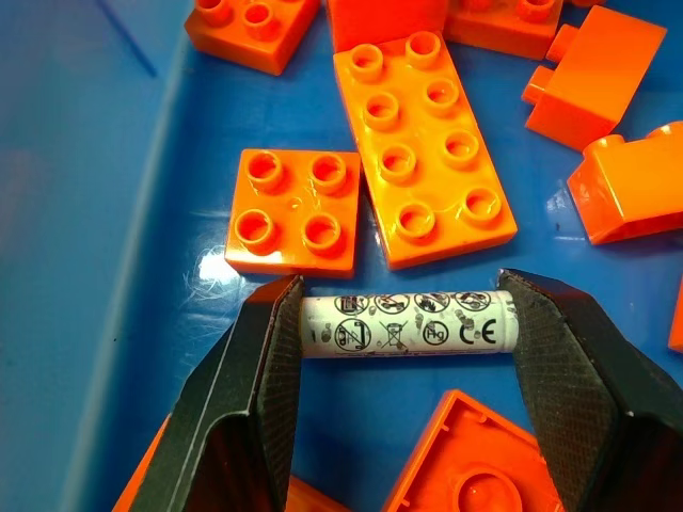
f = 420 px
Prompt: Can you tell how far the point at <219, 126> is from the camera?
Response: About 123 mm.

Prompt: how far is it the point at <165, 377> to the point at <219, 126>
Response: About 71 mm.

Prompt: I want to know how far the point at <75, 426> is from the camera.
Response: About 94 mm.

